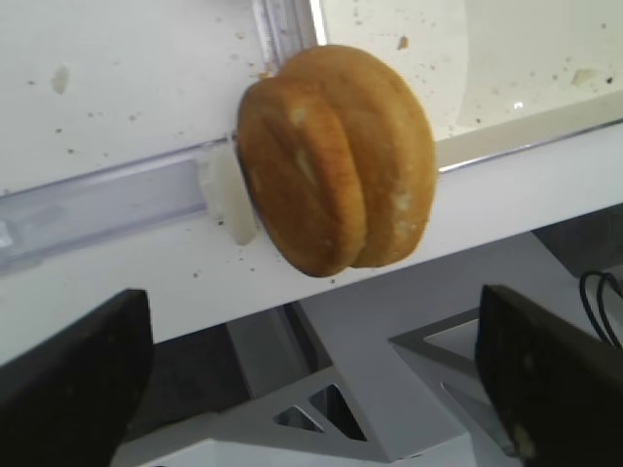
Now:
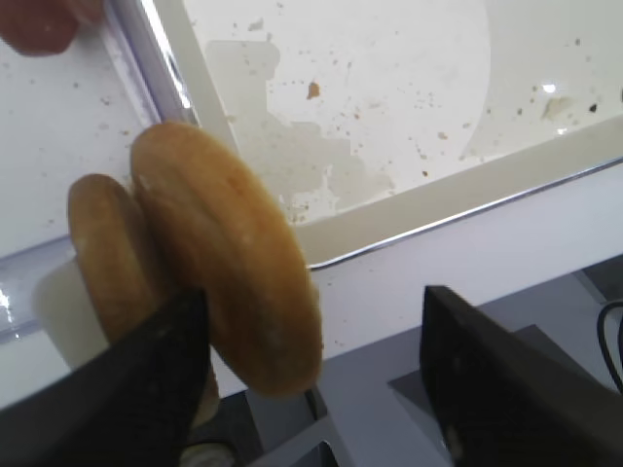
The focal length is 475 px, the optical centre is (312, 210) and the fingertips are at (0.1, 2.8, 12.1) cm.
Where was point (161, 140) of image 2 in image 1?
[324, 55]
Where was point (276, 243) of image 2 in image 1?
[420, 129]
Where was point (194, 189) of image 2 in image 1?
[360, 88]
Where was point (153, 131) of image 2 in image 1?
[314, 50]
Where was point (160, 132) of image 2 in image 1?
[321, 50]
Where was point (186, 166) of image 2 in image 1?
[357, 69]
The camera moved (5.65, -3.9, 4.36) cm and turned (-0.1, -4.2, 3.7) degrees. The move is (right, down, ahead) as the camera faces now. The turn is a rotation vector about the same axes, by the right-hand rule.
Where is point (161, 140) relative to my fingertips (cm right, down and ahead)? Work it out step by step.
Match in image 1: (324, 55)
Lens distortion: small
With the camera's turn undone = (324, 55) rotated by (0.1, 4.2, -3.7) degrees = (349, 52)
Parallax in x = 349 − 161 = 188 px
Pixels from centre = 349 − 312 = 37 px
Depth = (focal length × move right − pixels from centre × move ahead) / parallax = (475 × 5.65 − 37 × 4.36) / 188 = (2683.75 − 161.32) / 188 = 2522.43 / 188 = 13.4 cm
Right of the camera = (x − centre x) × depth / focal length = (161 − 312) × 13.4 / 475 = -4.3 cm
Down from the camera = (y − centre y) × depth / focal length = (140 − 210) × 13.4 / 475 = -2.0 cm
Offset = (right, down, depth) − fingertips = (-4.3, -2.0, 13.4) − (0.1, 2.8, 12.1) = (-4.4, -4.8, 1.3) cm
Between the fingers? no
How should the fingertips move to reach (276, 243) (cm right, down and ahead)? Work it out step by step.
Match in image 1: (420, 129)
Lens distortion: small
With the camera's turn undone = (420, 129) rotated by (0.1, 4.2, -3.7) degrees = (452, 119)
Parallax in x = 452 − 276 = 176 px
Pixels from centre = 452 − 312 = 140 px
Depth = (focal length × move right − pixels from centre × move ahead) / parallax = (475 × 5.65 − 140 × 4.36) / 176 = (2683.75 − 610.4) / 176 = 2073.35 / 176 = 11.8 cm
Right of the camera = (x − centre x) × depth / focal length = (276 − 312) × 11.8 / 475 = -0.9 cm
Down from the camera = (y − centre y) × depth / focal length = (243 − 210) × 11.8 / 475 = 0.8 cm
Offset = (right, down, depth) − fingertips = (-0.9, 0.8, 11.8) − (0.1, 2.8, 12.1) = (-1.0, -2.0, -0.3) cm
Between the fingers? no
